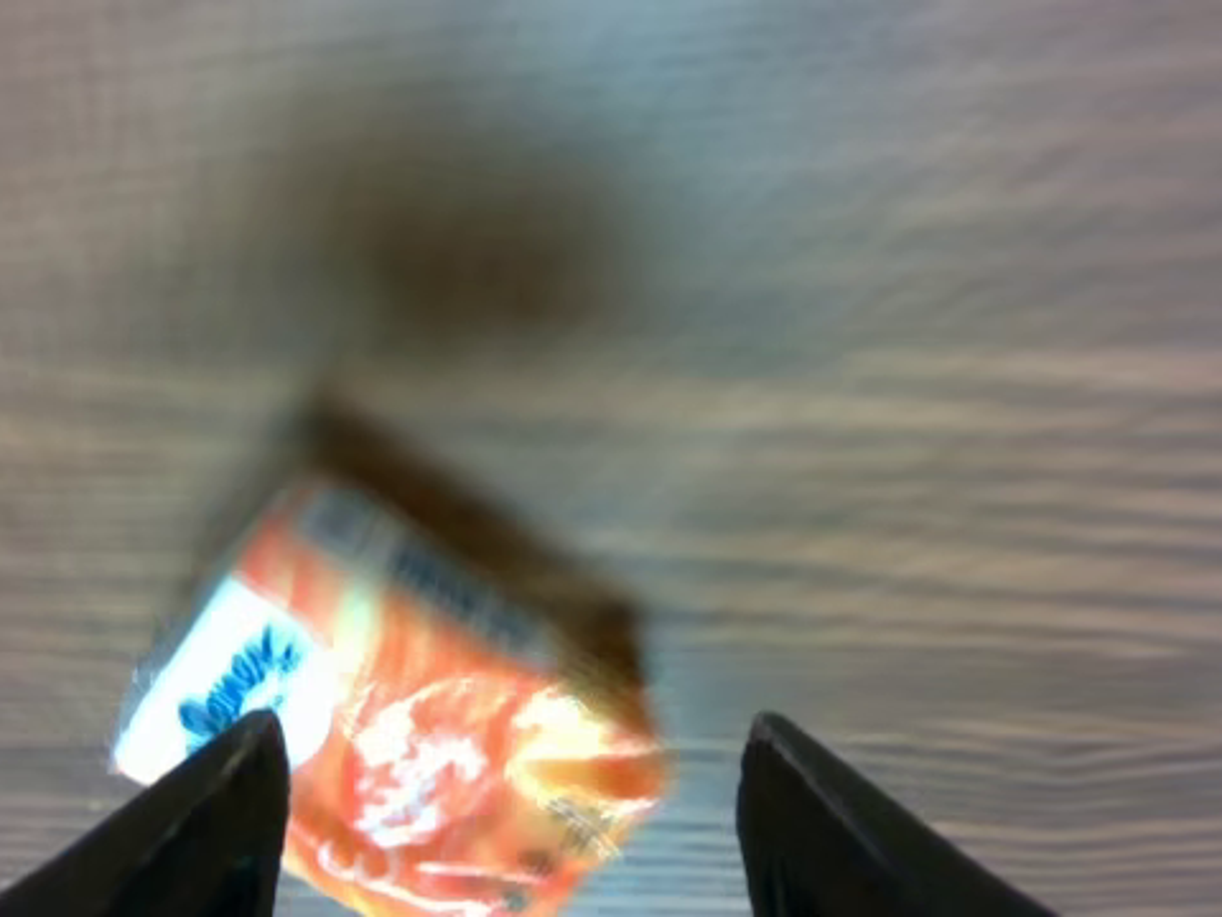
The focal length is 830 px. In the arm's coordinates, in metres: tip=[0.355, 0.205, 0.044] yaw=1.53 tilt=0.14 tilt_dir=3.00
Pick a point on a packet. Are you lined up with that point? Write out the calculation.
Packet: at (474, 752)
Going straight down, the gripper lands at: (506, 628)
Offset right in the image ≈ -0.005 m
Offset up in the image ≈ -0.017 m
Image right, in the arm's axes = (cos(yaw), sin(yaw)) = (cos(1.53), sin(1.53)) = (0.041, 0.999)
Image up, in the arm's axes = (-sin(yaw), cos(yaw)) = (-0.999, 0.041)
Move = offset right · image right + offset up · image up = -0.005 · (0.041, 0.999) + (-0.017) · (-0.999, 0.041) = (0.017, -0.006) m
Target = tip + move = (0.355, 0.205) + (0.017, -0.006) = (0.372, 0.199) m
Distance to move = √(0.017² + (-0.006)²) = 0.018 m
Lined up (within 0.02 m)? 0.018 < 0.02, so yes
